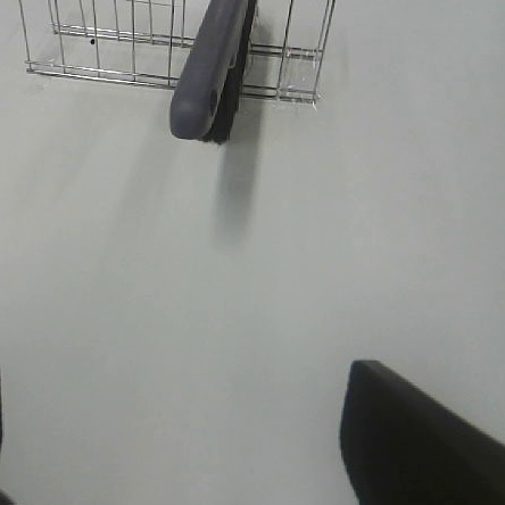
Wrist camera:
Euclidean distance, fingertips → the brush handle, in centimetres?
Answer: around 27.9 cm
